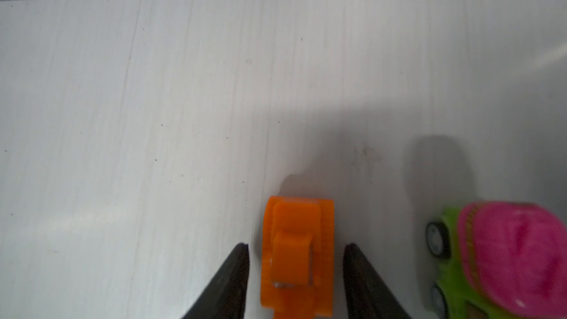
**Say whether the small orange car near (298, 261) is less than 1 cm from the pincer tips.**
No

